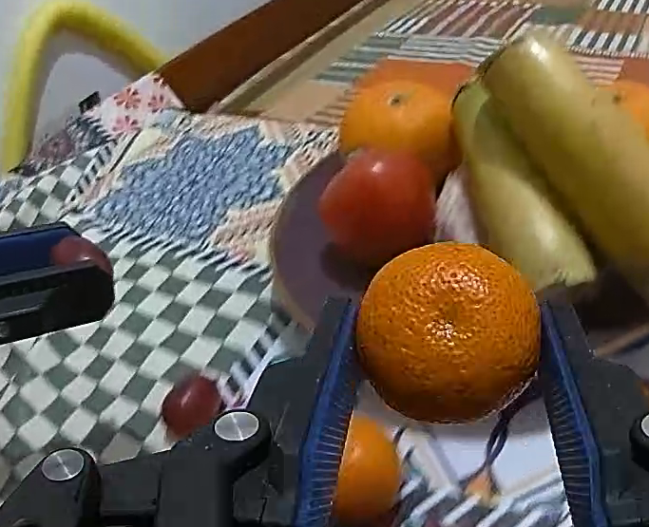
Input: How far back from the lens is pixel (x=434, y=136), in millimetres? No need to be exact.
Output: 260 millimeters
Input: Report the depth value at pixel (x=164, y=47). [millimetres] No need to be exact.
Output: 1534 millimeters
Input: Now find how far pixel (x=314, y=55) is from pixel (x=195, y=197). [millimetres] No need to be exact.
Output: 734 millimeters
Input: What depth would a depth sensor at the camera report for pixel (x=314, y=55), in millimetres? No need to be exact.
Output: 1016 millimeters
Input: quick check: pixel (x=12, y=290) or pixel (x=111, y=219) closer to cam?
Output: pixel (x=12, y=290)
